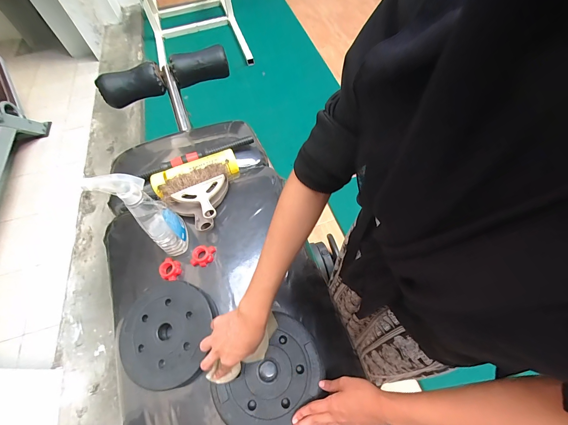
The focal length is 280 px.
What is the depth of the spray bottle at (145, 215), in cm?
51.9
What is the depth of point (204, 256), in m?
0.577
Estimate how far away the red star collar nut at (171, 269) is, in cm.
57.8
